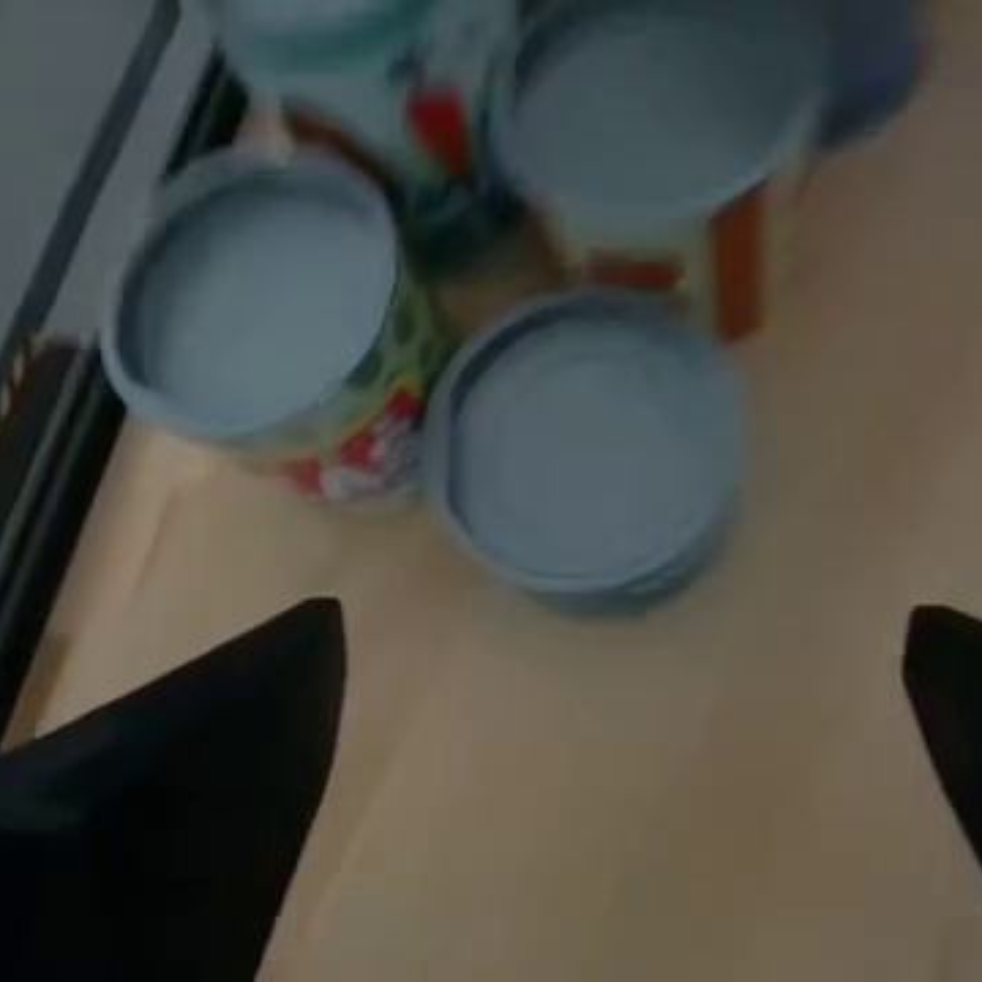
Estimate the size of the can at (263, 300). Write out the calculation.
Real size ≈ 6.5 cm
Endpoints: (140, 243), (432, 378)
Apparent size = √((432 - 140)² + (378 - 243)²) = 322 px
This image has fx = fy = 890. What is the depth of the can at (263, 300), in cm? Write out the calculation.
Distance = focal length · real size / apparent size = 890 · 6.5 / 322 = 18.0 cm
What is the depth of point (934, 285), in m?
0.20
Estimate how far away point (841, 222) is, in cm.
20.9
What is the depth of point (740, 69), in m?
0.17
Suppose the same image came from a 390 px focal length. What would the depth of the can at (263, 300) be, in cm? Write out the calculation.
Distance = focal length · real size / apparent size = 390 · 6.5 / 322 = 7.9 cm
